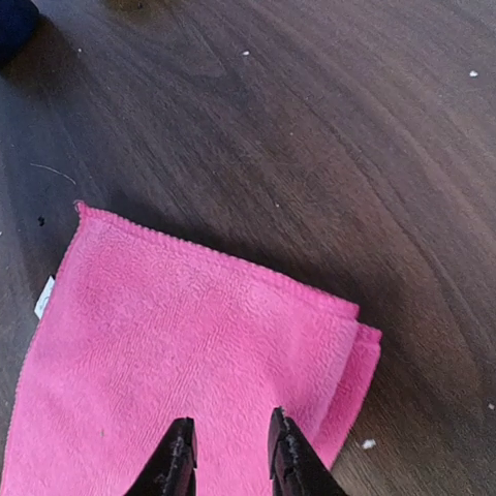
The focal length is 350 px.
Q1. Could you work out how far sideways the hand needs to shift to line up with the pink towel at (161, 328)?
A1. left 2.9 centimeters

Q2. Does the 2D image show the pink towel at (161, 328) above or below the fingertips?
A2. above

